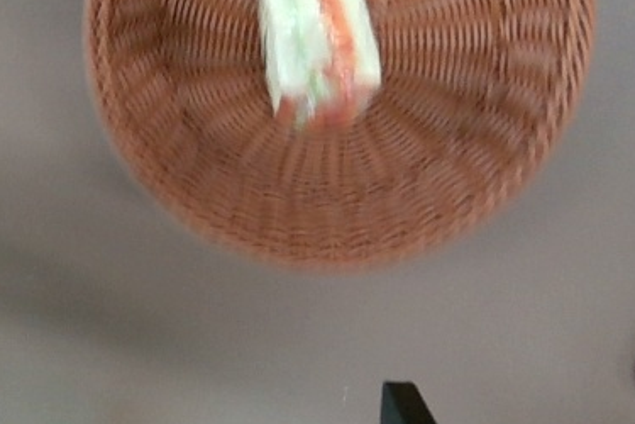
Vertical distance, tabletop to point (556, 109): 0.055 m
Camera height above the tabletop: 0.442 m
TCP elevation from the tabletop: 0.312 m
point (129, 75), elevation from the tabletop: 0.041 m
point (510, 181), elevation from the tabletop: 0.055 m
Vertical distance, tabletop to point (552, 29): 0.044 m
